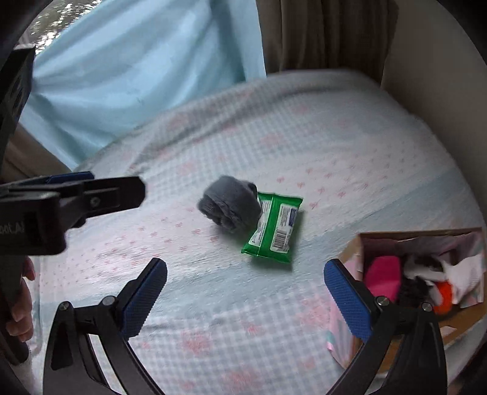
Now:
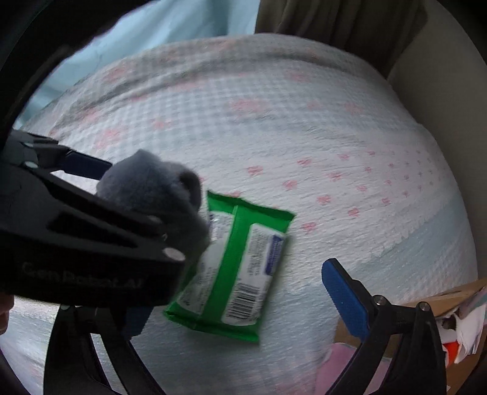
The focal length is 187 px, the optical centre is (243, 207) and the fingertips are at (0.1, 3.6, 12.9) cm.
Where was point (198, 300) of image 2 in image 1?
[258, 239]
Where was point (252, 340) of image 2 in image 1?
[287, 263]
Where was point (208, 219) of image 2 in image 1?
[260, 204]
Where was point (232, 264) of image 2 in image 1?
[273, 221]
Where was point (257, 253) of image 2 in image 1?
[284, 216]
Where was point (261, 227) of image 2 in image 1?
[285, 205]
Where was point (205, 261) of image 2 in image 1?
[260, 221]
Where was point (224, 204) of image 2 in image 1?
[267, 196]
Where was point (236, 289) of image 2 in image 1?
[275, 233]
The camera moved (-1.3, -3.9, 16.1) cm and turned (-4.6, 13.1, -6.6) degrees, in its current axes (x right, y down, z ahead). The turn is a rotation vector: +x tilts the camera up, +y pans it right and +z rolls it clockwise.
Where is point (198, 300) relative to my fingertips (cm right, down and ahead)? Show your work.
In image 1: (258, 239)
Lens distortion: too large to triangulate
Depth by eye ≈ 11.4 cm
Right of the camera ≈ -3.1 cm
Down from the camera ≈ 6.4 cm
From the fingertips = (right, down, depth) − fingertips = (-3.1, 6.4, 11.4) − (0.1, 3.6, 12.9) = (-3.2, 2.8, -1.5) cm
Is that point where the fingertips would close? no
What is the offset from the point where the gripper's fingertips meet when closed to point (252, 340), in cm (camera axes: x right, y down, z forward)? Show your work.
In image 1: (287, 263)
Lens distortion: too large to triangulate
Depth by eye ≈ 11.9 cm
Right of the camera ≈ 0.7 cm
Down from the camera ≈ 10.4 cm
From the fingertips = (right, down, depth) − fingertips = (0.7, 10.4, 11.9) − (0.1, 3.6, 12.9) = (0.6, 6.8, -1.0) cm
Is that point where the fingertips would close? no
